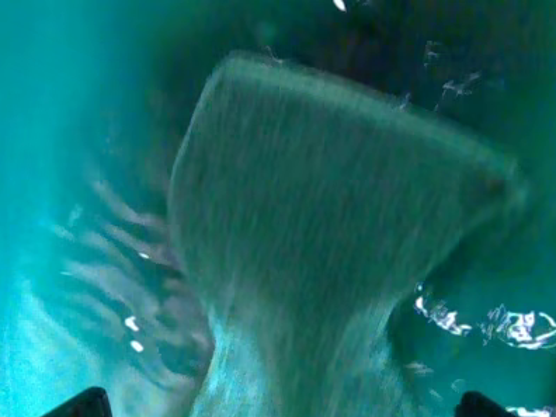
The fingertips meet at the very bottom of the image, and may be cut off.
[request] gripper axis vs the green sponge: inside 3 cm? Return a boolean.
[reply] false
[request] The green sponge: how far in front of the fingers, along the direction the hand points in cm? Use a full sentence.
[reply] Only counting the approach direction, the green sponge is forward of the fingertip plane by 2.1 cm.
